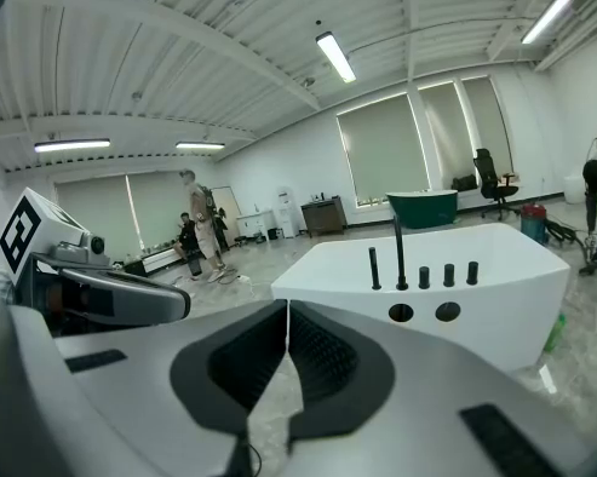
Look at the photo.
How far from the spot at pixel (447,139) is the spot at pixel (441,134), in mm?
roughly 151 mm
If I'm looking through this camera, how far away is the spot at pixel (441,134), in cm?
roughly 271.6 cm
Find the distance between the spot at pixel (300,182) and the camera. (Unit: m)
roughly 4.300 m
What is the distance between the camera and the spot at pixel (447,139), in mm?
roughly 2691 mm
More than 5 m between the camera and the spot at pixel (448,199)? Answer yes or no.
no
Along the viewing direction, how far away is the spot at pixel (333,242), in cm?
roughly 158.2 cm
